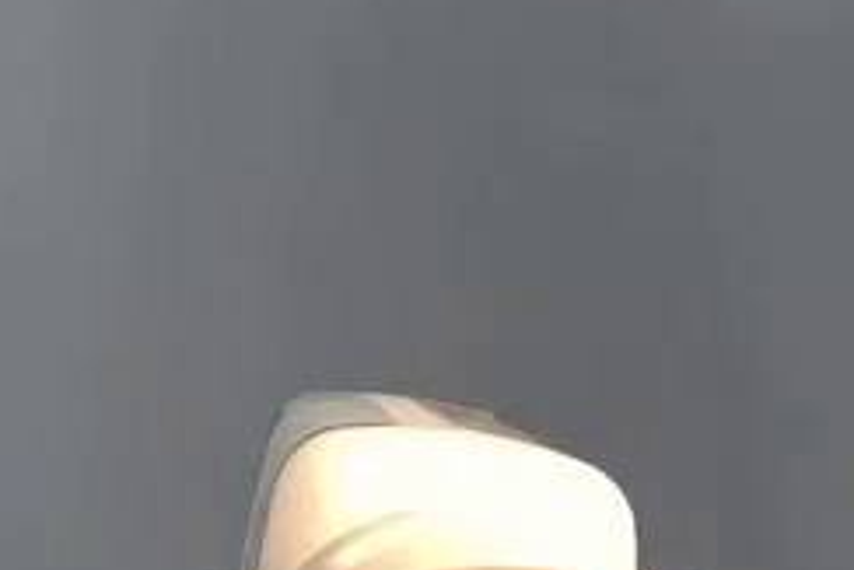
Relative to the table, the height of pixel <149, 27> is 0 mm.
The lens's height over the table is 223 mm.
